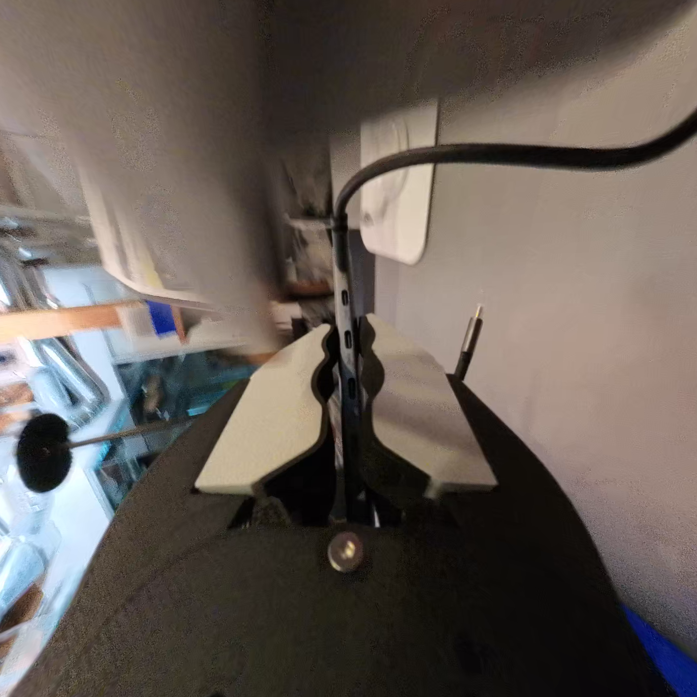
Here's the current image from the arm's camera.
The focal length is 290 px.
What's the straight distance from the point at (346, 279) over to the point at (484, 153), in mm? 76 mm.
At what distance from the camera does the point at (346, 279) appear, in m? 0.131 m.
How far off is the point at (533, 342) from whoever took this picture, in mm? 226 mm.
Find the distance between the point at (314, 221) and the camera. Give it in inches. 37.6 in.
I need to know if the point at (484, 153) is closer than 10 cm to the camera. Yep.
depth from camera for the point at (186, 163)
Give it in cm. 3.7 cm.
